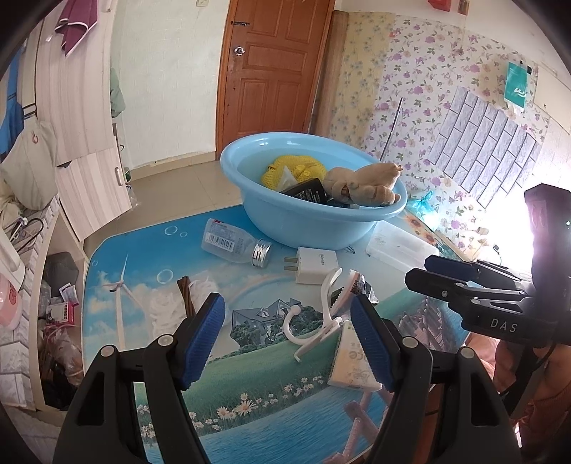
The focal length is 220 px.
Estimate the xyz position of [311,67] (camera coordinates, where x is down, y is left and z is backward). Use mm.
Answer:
(-1433, -208, -1410)

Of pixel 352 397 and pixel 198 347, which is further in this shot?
pixel 352 397

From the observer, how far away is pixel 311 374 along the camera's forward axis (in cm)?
16.6

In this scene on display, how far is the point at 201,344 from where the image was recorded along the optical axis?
77 millimetres

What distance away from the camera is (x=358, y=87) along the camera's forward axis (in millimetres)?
1350

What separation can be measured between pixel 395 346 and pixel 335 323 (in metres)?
0.11

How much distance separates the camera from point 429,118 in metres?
1.01

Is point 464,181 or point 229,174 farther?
point 464,181

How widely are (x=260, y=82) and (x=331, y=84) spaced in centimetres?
60.0

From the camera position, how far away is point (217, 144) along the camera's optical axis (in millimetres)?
1517

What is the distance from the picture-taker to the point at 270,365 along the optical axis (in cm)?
16.9

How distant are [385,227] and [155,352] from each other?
30.8 cm

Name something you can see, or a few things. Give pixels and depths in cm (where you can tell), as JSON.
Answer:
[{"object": "tan plush toy", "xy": [364, 183], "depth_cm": 21.7}, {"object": "white charger", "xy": [316, 264], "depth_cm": 23.2}, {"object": "tissue pack", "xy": [351, 353], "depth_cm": 16.3}, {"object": "white hook", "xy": [326, 331], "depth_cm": 17.5}, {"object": "black box", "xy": [307, 194], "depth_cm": 28.4}, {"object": "blue basin", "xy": [285, 214]}]

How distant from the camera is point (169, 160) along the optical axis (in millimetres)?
1363

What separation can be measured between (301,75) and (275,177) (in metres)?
1.66

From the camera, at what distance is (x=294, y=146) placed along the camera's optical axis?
36.2cm

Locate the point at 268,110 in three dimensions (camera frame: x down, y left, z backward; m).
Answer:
(-1.026, 0.146, -1.533)

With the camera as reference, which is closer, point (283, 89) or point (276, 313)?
point (276, 313)
